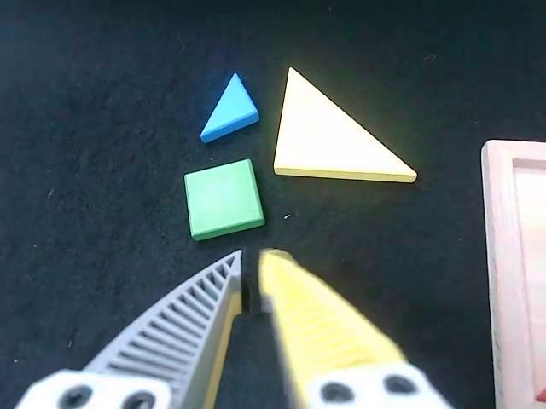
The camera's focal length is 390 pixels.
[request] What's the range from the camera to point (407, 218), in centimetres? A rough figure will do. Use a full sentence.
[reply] Point (407, 218) is at a depth of 18 centimetres.
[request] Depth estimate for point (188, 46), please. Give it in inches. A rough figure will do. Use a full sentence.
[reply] The z-distance from the camera to point (188, 46) is 10 inches.
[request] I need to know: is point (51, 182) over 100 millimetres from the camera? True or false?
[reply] True
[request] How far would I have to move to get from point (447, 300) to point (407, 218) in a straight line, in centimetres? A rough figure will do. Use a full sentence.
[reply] The segment joining point (447, 300) and point (407, 218) has a length of 4 centimetres.
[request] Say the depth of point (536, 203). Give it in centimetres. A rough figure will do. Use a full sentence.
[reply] From where the picture was taken, point (536, 203) is about 17 centimetres away.
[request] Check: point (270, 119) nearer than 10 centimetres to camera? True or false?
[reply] False
